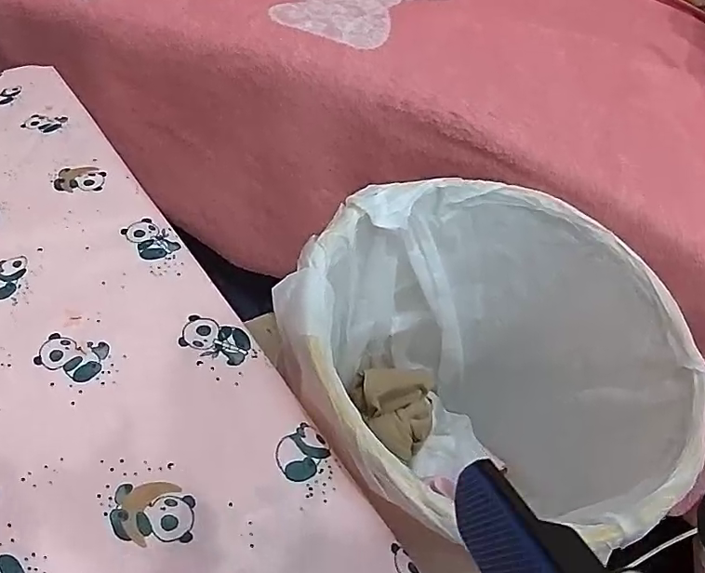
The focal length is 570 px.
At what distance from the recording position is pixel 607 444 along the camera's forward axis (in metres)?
0.358

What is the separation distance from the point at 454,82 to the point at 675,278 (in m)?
0.218

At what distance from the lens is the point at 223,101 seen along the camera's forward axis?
0.458 metres

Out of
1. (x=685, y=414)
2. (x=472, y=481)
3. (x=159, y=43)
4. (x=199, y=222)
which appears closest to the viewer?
(x=472, y=481)

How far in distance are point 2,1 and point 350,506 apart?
2.078 feet

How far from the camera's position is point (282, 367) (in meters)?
0.282

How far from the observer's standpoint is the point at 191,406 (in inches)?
9.37

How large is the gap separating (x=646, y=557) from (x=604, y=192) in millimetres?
319

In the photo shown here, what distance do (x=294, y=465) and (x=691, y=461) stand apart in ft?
0.663

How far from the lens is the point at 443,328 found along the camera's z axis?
434 mm

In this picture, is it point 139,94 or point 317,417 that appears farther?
point 139,94

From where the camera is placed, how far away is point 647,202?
0.369 meters

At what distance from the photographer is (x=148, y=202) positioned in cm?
32.6

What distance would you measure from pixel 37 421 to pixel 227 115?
325mm

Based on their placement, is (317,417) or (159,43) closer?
(317,417)

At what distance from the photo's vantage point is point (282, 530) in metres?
0.209

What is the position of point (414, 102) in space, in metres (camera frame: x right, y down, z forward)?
(0.048, -0.132, 0.400)

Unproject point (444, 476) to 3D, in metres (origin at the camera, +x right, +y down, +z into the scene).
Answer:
(0.077, 0.148, 0.435)

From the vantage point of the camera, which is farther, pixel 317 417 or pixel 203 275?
pixel 203 275

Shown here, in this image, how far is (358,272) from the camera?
13.46 inches

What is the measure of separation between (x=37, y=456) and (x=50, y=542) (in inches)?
1.59

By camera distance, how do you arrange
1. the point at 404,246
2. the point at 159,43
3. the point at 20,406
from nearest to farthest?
the point at 20,406
the point at 404,246
the point at 159,43

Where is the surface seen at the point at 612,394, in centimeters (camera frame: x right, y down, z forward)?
(18.6, 7.2, 36.9)
